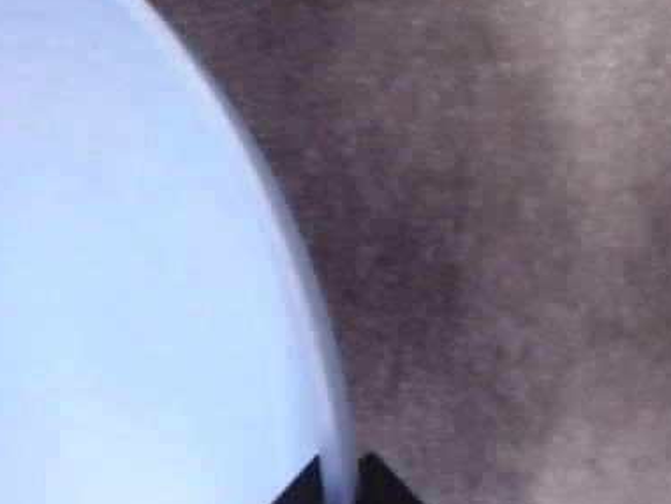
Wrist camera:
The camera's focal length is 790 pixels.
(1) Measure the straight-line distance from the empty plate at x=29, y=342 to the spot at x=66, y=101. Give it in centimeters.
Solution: 5.7 centimeters.
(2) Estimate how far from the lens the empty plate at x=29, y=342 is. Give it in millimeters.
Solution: 177 millimeters.
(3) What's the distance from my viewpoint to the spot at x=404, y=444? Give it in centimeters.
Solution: 16.5 centimeters.
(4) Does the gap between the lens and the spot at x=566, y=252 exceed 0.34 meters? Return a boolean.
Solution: False
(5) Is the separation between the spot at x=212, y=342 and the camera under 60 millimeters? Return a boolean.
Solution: False
